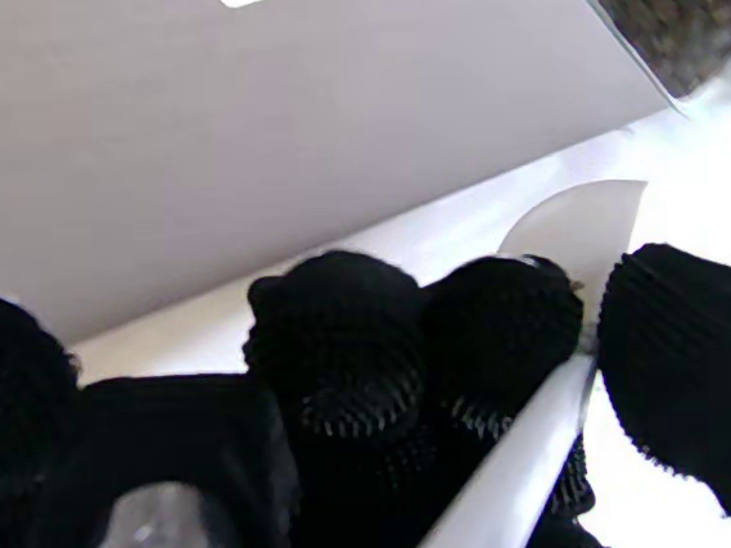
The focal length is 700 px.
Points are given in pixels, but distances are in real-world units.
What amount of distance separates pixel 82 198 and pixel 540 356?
0.260 metres

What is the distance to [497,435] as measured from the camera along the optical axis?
8.3 cm

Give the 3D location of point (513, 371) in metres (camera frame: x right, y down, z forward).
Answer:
(0.017, 0.011, 0.083)

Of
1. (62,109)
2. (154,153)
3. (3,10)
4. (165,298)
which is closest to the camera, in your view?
(3,10)

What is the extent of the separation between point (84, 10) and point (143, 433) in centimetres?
18.9

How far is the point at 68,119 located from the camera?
0.251 metres

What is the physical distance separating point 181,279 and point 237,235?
4.3 centimetres

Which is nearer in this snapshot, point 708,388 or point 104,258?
point 708,388

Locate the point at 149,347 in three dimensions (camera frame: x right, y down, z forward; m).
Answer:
(-0.126, 0.043, 0.400)

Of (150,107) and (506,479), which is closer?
(506,479)

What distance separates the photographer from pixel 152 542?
59 mm

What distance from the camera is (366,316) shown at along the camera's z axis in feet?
0.264

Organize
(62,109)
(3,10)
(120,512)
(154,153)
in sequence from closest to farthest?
(120,512)
(3,10)
(62,109)
(154,153)

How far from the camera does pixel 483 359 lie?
8.3 centimetres

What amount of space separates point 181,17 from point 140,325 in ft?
0.703

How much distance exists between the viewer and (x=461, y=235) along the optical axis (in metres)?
0.541

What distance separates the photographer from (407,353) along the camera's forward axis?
0.081m

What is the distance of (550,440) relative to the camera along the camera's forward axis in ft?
0.250

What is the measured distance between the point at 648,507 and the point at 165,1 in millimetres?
414

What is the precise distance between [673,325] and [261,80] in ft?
0.819

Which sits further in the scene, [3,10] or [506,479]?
[3,10]

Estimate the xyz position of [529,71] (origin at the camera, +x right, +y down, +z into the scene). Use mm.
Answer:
(103, -128, 463)

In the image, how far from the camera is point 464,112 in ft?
1.482
